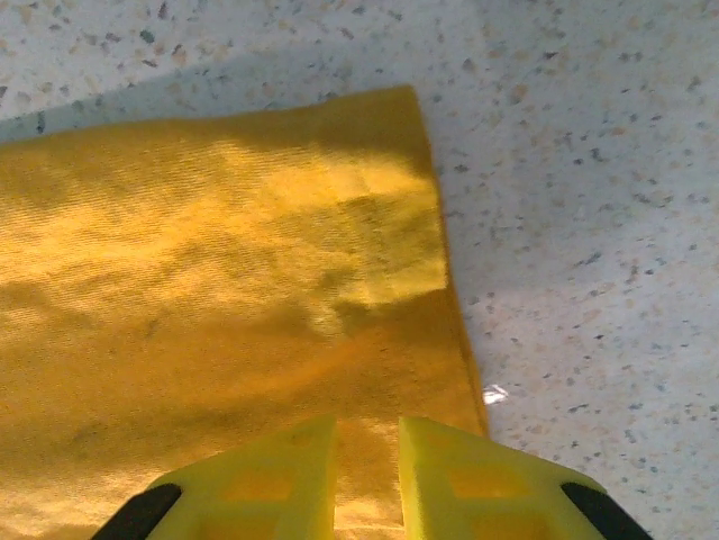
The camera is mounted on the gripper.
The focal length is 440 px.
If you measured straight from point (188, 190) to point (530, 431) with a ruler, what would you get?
My estimate is 0.120 meters.
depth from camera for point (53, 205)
Its depth is about 0.113 meters.
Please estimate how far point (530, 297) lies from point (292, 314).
They're about 0.066 meters apart.
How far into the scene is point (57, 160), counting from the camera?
0.109 meters from the camera.
